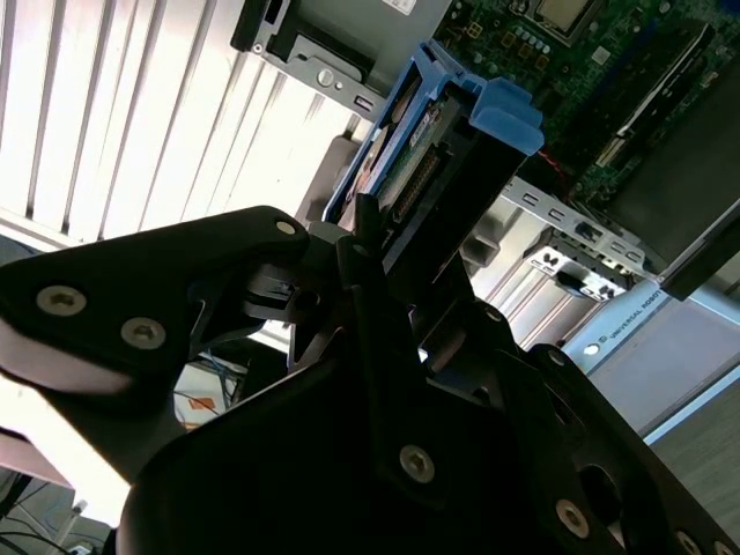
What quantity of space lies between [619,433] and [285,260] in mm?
84

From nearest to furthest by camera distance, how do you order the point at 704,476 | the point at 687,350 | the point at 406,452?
the point at 406,452
the point at 687,350
the point at 704,476

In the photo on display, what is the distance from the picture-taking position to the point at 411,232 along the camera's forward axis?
0.131 metres

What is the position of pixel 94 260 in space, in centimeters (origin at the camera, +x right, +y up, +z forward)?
(-4.7, 0.2, 7.8)

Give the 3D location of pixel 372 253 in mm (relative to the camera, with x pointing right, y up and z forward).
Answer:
(1, 5, 118)

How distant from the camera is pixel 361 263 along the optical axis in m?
0.111

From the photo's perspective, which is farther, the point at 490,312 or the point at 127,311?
the point at 490,312

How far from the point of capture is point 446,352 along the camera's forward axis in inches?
4.88

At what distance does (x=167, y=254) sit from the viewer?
86 mm

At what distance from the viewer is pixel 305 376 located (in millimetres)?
81

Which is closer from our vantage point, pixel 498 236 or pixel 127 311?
pixel 127 311

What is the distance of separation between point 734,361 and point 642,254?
372 mm

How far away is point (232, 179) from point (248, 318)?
411 millimetres

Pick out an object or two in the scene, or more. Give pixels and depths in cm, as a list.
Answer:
- disk (434,156): 12.9 cm

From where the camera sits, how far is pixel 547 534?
65mm

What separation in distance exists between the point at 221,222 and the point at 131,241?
0.021m

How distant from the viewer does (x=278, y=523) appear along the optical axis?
5.7 centimetres

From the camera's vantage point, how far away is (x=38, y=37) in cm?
41.8
